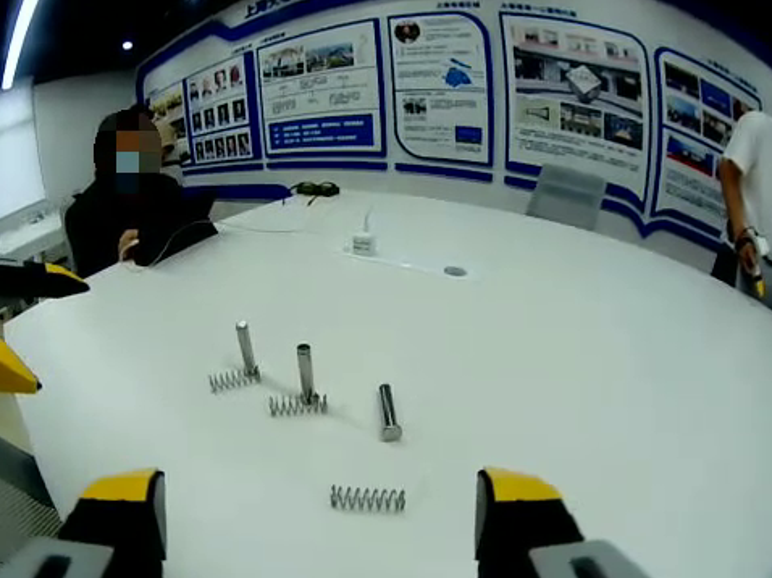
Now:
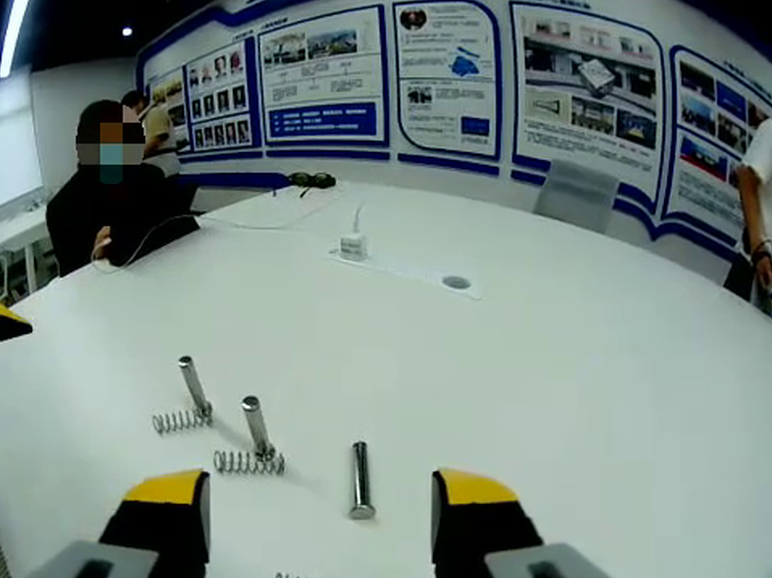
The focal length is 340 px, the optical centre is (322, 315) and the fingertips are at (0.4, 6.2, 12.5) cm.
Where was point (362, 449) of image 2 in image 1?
[386, 390]
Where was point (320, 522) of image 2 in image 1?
[359, 446]
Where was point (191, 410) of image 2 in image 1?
[240, 371]
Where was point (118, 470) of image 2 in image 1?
[179, 422]
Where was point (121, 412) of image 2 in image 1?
[176, 377]
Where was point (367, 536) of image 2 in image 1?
[399, 454]
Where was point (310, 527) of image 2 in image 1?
[353, 449]
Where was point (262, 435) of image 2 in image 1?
[309, 381]
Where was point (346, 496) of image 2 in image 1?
[378, 425]
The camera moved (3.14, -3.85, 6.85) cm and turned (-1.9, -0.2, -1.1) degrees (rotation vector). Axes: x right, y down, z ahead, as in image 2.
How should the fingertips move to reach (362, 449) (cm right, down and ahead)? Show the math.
In image 1: (386, 390)
Lens distortion: too large to triangulate
Depth by eye ≈ 23.1 cm
Right of the camera ≈ 2.9 cm
Down from the camera ≈ 9.7 cm
Offset = (right, down, depth) - fingertips = (2.9, 9.7, 23.1) - (0.4, 6.2, 12.5) = (2.5, 3.5, 10.6) cm
Between the fingers? no
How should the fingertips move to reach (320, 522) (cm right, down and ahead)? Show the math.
In image 1: (359, 446)
Lens distortion: too large to triangulate
Depth by eye ≈ 19.2 cm
Right of the camera ≈ -0.1 cm
Down from the camera ≈ 13.5 cm
Offset = (right, down, depth) - fingertips = (-0.1, 13.5, 19.2) - (0.4, 6.2, 12.5) = (-0.5, 7.3, 6.7) cm
Between the fingers? no
